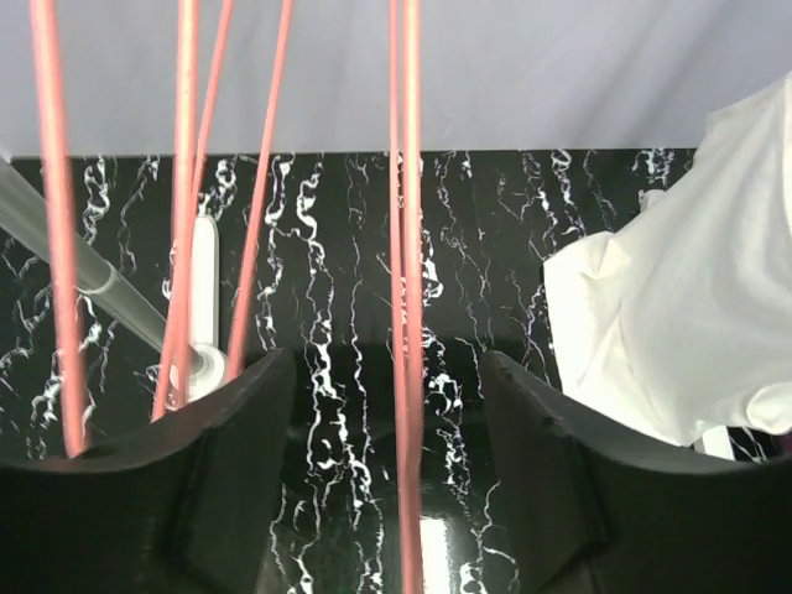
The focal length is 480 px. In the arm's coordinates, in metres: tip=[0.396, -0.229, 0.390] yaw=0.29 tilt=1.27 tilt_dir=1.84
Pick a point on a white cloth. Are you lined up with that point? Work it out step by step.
White cloth: pixel (670, 306)
Going straight down, the gripper lands at: (371, 464)
Offset right in the picture ≈ 0.269 m
Offset up in the picture ≈ 0.132 m
Picture right, in the arm's axes = (cos(yaw), sin(yaw)) = (cos(0.29), sin(0.29)) = (0.958, 0.286)
Picture up, in the arm's axes = (-sin(yaw), cos(yaw)) = (-0.286, 0.958)
Move = offset right × picture right + offset up × picture up = 0.269 × (0.958, 0.286) + 0.132 × (-0.286, 0.958) = (0.220, 0.203) m
New position = tip + move = (0.396, -0.229) + (0.220, 0.203) = (0.616, -0.026) m
Distance to move = √(0.220² + 0.203²) = 0.299 m
Lined up (within 0.02 m)? 0.299 ≥ 0.02, so no
